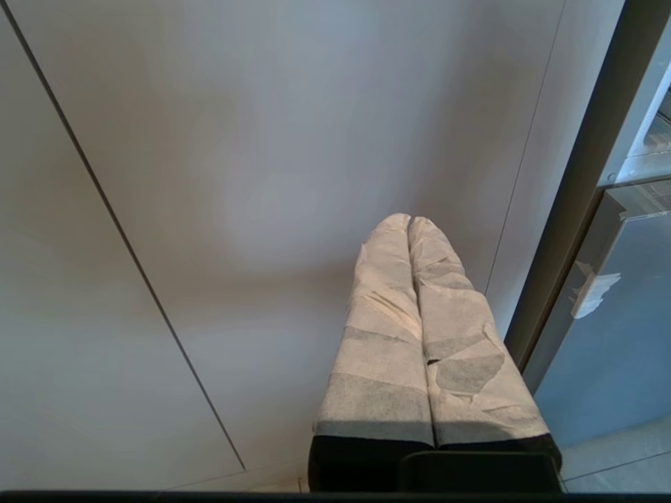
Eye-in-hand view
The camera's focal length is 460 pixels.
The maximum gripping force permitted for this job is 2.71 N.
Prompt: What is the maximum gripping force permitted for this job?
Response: The maximum permitted gripping force is 2.71 N.

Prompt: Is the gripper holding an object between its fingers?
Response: No, the gripper's fingers are closed together with nothing held between them.

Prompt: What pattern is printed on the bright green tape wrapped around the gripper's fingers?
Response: The tape is beige, not bright green.

Prompt: Would you say pixel (280,65) or pixel (67,483) is farther from the camera?
Response: pixel (67,483)

Prompt: Camera distance of the spot at (199,174)? I need it in centimetres. Write numbers in words.
Response: forty-six centimetres

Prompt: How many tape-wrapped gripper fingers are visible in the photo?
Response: Two fingers.

